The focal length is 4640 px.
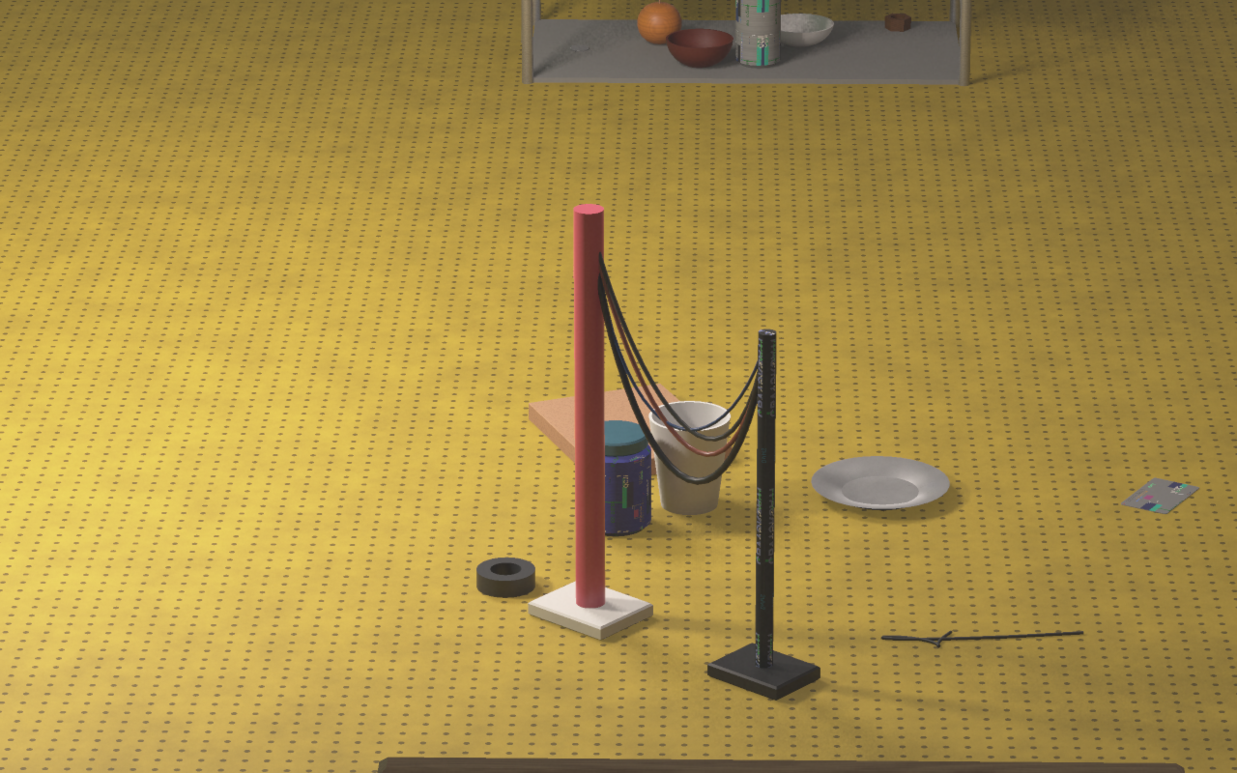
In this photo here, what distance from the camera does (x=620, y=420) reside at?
16.010ft

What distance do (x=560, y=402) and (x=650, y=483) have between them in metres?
0.323

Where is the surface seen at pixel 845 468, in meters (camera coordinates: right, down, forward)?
(0.244, 0.088, 5.004)

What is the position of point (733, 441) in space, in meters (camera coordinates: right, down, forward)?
(0.110, 0.053, 4.466)

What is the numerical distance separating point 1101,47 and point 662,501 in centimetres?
177.2

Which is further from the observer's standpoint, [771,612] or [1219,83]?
[1219,83]

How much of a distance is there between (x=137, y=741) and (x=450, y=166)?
1727 millimetres

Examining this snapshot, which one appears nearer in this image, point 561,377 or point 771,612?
point 771,612

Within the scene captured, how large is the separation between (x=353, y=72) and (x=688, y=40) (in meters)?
0.465

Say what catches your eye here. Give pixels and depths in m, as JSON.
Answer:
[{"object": "card", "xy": [1160, 496], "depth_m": 4.957}]

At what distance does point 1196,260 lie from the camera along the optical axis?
5655 millimetres

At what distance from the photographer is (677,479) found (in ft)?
16.061

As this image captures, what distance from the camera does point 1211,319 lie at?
17.923ft

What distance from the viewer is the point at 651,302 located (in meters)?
5.519

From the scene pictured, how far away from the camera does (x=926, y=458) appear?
506.0cm

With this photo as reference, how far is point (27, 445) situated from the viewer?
510.0cm

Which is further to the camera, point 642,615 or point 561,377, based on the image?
point 561,377

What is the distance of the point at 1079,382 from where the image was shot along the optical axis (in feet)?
17.301
